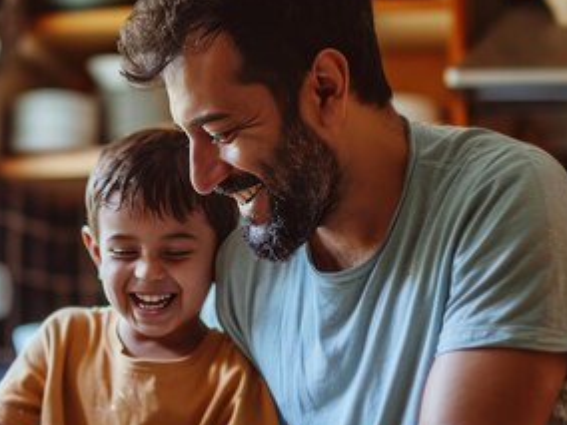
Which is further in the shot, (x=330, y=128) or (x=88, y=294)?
(x=88, y=294)

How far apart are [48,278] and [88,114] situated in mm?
474

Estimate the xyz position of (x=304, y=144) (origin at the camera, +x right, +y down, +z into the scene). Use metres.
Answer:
(0.02, -0.07, 1.52)

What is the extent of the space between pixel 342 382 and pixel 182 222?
24 cm

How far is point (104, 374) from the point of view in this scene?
5.46ft

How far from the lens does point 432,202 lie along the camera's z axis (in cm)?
150

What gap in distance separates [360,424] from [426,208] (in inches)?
8.6

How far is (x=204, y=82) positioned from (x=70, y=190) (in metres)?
1.97

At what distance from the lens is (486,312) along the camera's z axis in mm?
1374

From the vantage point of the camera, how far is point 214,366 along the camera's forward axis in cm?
164

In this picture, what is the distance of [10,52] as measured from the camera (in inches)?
127

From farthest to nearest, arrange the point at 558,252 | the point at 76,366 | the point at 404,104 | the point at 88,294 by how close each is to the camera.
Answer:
the point at 88,294 > the point at 404,104 > the point at 76,366 > the point at 558,252

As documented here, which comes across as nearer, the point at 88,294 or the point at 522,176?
the point at 522,176

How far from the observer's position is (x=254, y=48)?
58.9 inches

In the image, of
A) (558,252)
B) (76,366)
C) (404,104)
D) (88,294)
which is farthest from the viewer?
(88,294)

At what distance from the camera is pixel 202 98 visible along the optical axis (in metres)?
1.47

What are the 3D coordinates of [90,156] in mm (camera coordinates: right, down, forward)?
(-384, -112, 3117)

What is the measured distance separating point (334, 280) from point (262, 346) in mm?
136

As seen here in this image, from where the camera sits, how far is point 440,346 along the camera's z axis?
55.5 inches

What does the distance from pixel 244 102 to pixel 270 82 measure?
0.12 ft

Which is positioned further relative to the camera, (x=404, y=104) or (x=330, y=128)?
(x=404, y=104)

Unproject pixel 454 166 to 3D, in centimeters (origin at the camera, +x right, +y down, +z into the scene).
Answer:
(16, -4, 152)

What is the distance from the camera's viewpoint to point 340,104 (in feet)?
5.08
